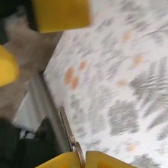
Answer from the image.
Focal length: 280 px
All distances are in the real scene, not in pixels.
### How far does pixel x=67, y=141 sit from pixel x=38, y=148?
About 5.3 cm.

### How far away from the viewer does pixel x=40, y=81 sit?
About 72.9 cm.

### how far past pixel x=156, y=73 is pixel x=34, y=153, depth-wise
About 14.8 cm.

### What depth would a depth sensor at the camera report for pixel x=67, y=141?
About 51.7 cm.

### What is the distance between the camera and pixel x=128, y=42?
About 43.9 cm.

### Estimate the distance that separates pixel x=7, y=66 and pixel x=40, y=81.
About 58.2 cm.

